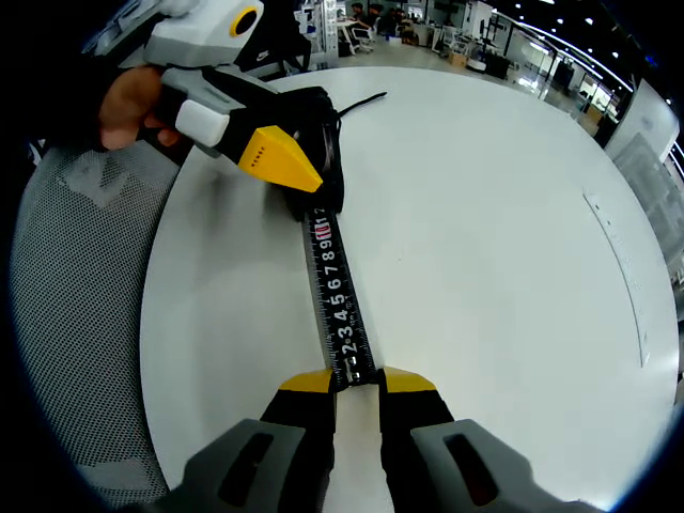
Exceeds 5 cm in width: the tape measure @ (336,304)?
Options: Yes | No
No

